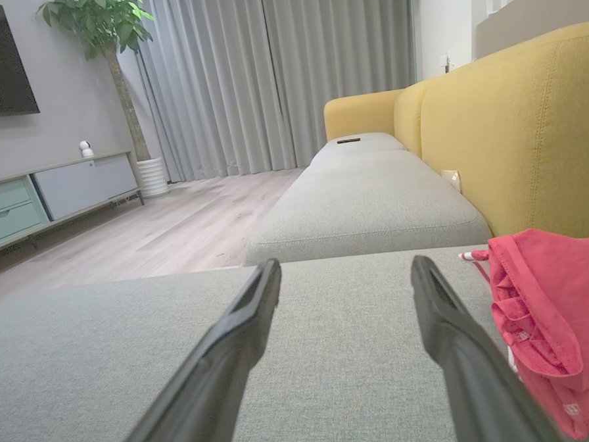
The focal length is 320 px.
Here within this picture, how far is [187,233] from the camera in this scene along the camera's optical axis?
2.089 metres

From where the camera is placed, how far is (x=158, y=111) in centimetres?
409.6

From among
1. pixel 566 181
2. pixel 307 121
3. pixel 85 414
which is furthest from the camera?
pixel 307 121

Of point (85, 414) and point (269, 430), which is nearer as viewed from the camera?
point (269, 430)

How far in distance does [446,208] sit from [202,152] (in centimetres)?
382.4

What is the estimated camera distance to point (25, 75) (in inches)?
100.17

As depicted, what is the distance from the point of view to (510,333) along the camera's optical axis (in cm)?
20.1

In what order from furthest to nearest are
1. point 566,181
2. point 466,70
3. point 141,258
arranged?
point 141,258
point 466,70
point 566,181

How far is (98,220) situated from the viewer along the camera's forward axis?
2.888 metres

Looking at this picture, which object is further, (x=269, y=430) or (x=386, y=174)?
(x=386, y=174)

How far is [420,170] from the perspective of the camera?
1.037 meters

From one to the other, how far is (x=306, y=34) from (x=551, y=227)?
359.8 cm

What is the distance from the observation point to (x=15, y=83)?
2.464m

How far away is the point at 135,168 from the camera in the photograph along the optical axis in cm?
316.8

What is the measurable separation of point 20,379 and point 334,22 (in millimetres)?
3869

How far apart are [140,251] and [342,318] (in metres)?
1.836

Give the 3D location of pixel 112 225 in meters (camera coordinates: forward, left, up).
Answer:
(2.622, 1.350, -0.038)

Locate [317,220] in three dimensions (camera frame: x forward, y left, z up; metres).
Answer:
(0.747, -0.053, 0.002)

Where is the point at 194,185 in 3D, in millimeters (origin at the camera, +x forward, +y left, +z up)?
(3936, 1125, 404)

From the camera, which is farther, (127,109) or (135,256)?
(127,109)

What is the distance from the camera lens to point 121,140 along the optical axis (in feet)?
11.823

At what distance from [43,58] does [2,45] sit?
44.5 centimetres

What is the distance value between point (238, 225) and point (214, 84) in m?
2.439
